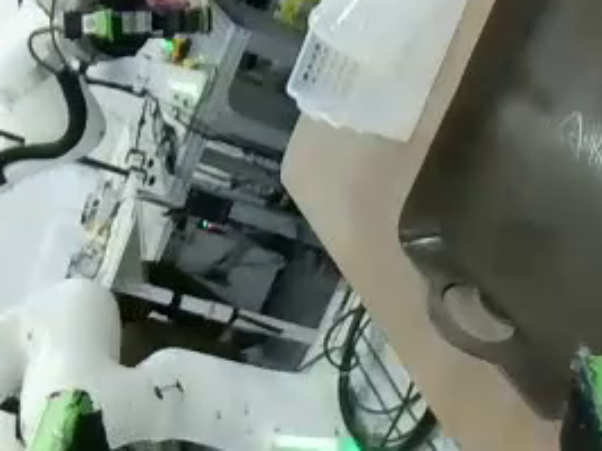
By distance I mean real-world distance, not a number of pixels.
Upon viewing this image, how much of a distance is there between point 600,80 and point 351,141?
0.408 meters

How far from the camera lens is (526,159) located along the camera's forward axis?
569 mm

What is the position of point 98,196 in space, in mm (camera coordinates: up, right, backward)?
(108, -764, -3038)

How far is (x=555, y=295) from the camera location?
0.499m

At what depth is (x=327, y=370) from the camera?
1070mm

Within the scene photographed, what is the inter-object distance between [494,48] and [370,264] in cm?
24.3

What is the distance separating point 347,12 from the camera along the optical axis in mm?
800

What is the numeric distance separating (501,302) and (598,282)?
0.322ft

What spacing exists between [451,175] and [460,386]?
0.173 m

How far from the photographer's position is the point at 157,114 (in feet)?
9.713

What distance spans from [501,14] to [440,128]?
10.3cm

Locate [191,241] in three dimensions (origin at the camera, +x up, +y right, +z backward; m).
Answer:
(-0.069, -0.473, -3.521)

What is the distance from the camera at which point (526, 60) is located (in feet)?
1.988

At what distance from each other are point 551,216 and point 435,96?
0.241 m

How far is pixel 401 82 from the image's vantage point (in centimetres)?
73.6

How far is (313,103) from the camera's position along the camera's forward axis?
84.5 cm

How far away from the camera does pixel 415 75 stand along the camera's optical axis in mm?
738

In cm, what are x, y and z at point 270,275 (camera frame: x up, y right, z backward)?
(-22.1, -13.5, -363.3)
